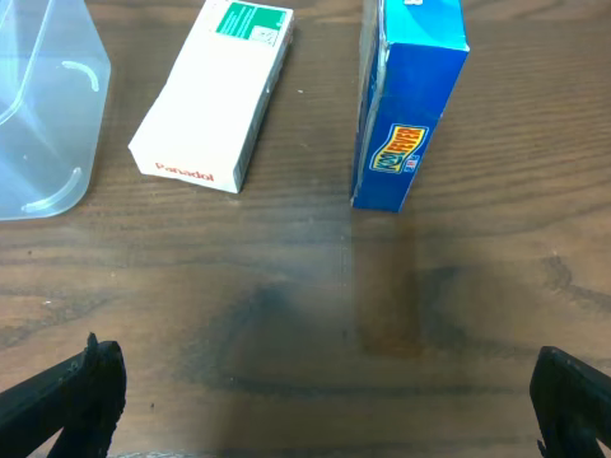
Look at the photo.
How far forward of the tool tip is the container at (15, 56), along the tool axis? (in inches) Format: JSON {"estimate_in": 3.4}
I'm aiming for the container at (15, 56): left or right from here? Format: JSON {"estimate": "left"}
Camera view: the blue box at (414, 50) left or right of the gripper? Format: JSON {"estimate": "right"}
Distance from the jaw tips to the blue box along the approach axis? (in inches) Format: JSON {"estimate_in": 2.4}
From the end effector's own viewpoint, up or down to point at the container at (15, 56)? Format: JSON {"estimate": "up"}
